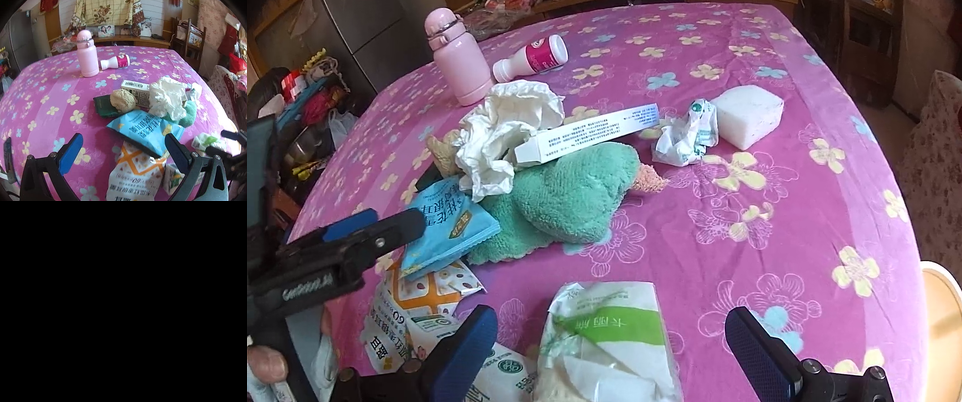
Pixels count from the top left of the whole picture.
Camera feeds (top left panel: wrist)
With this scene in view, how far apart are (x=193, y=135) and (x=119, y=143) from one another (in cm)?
17.3

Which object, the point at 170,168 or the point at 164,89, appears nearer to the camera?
the point at 170,168

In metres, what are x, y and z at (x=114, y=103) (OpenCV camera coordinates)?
(-0.018, 0.005, 0.187)

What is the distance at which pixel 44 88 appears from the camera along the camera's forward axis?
298 millimetres

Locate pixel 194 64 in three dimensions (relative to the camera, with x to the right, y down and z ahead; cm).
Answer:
(108.0, -57.1, 111.0)

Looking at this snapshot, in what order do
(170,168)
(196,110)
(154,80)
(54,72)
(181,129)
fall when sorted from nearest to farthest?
(170,168) → (181,129) → (196,110) → (154,80) → (54,72)

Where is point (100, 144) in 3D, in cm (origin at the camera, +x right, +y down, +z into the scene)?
(-4.4, 8.4, 16.6)

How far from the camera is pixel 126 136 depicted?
134 mm

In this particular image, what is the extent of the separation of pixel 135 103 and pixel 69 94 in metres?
0.21

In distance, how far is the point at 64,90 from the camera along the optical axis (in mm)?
279

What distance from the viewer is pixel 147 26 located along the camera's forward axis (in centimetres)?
120.1

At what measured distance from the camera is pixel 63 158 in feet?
0.19

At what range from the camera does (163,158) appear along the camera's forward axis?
0.13 meters

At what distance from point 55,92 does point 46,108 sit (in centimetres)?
7.1

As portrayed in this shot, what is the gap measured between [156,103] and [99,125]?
0.12 m

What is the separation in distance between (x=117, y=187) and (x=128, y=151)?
0.201 feet

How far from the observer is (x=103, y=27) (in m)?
1.13

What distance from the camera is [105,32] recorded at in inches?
46.17

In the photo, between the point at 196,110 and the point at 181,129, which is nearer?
the point at 181,129

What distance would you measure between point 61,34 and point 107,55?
4.844ft

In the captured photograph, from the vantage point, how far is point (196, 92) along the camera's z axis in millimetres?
221

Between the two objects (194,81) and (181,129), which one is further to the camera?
(194,81)

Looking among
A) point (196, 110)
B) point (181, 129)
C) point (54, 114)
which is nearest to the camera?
point (181, 129)
